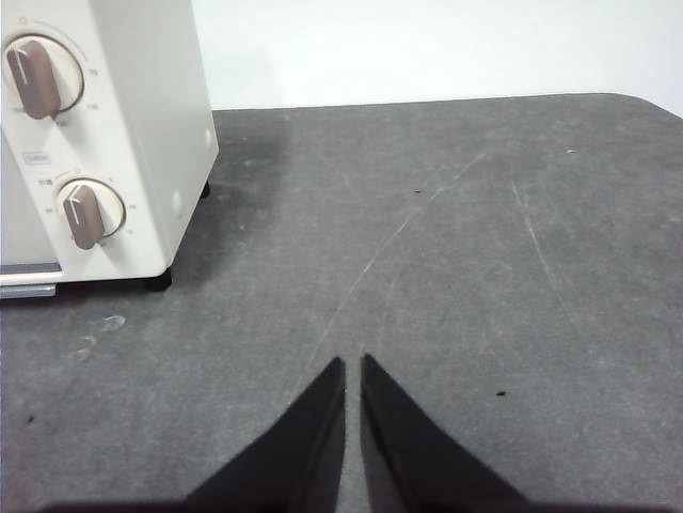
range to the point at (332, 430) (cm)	9.1
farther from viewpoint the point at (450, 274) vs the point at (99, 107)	point at (450, 274)
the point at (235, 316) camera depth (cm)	31.4
